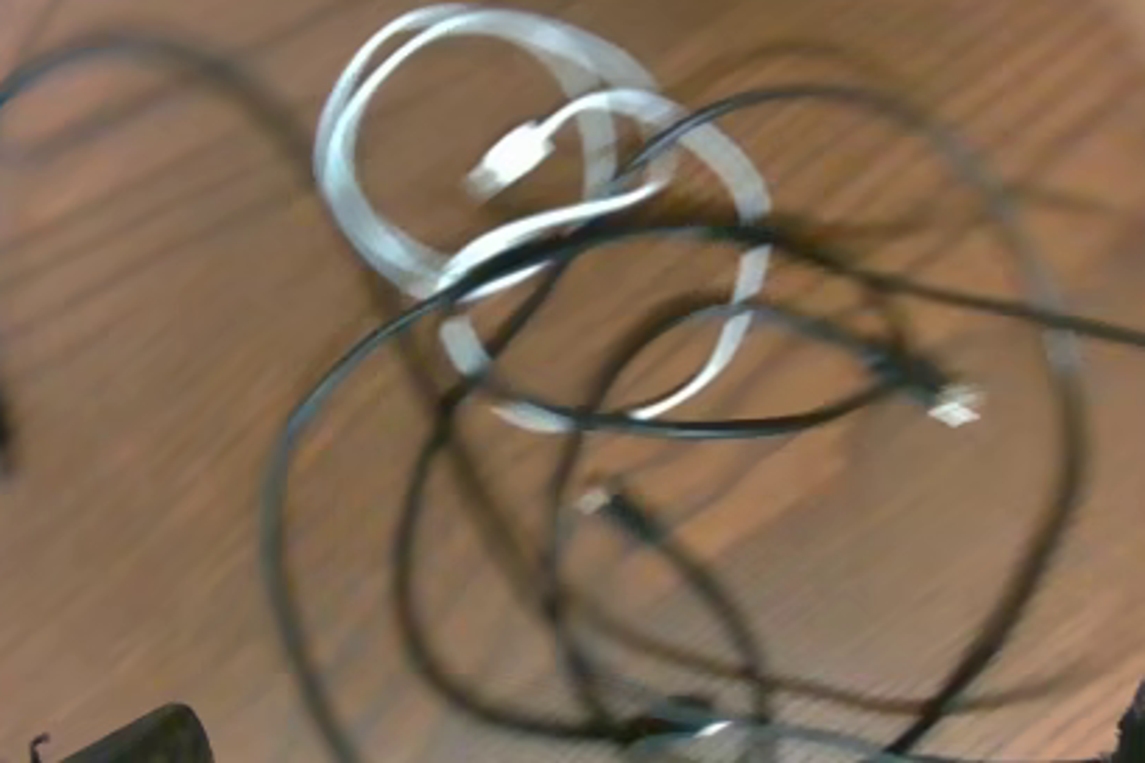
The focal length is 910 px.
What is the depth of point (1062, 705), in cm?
33.2
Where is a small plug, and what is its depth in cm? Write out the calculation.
Pixel: (523, 149)
Endpoints: (471, 188), (547, 131)
Span in the image = √((547 - 471)² + (188 - 131)²) = 95 px
Real span ≈ 3.5 cm
Depth = focal length · real span / span in the image = 910 · 3.5 / 95 = 33.5 cm
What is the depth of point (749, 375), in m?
0.333
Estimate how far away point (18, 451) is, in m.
0.328
